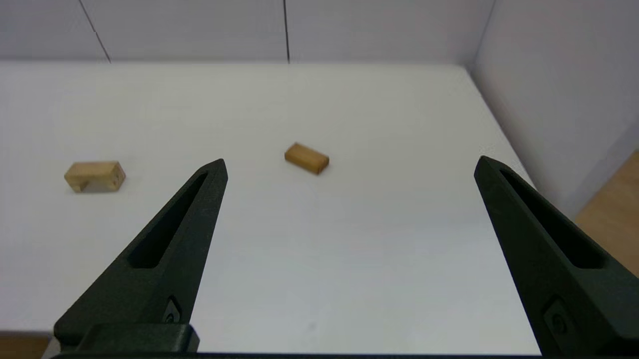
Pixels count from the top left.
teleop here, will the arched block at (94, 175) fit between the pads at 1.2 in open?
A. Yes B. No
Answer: B
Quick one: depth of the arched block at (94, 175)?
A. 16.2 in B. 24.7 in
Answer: A
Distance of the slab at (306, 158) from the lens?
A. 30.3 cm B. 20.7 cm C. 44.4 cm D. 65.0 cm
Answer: C
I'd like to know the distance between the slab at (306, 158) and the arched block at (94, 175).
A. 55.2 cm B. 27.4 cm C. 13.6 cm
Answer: B
